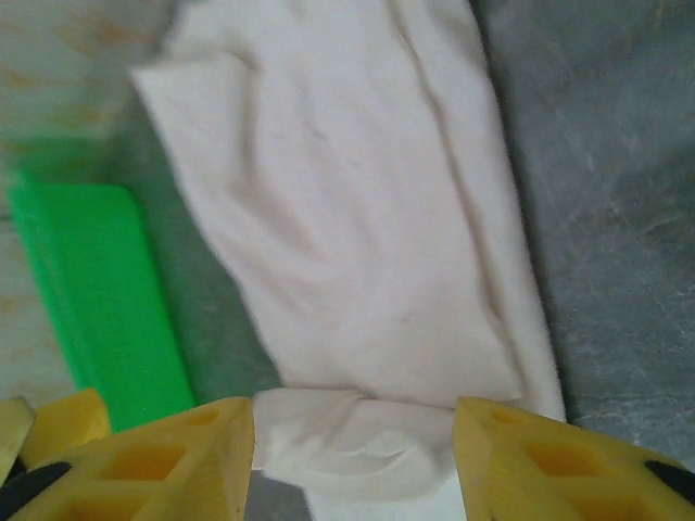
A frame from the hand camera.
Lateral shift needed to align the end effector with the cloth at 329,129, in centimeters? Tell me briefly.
Looks like 1.1 centimeters to the left.
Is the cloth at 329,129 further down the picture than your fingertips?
No.
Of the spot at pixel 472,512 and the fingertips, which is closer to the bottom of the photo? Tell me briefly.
The spot at pixel 472,512 is nearer the bottom of the photo than the fingertips.
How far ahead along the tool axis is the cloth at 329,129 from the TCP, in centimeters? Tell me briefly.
Estimated 13.4 centimeters.
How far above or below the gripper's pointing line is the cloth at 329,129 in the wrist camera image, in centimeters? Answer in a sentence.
Move 4.0 centimeters up.
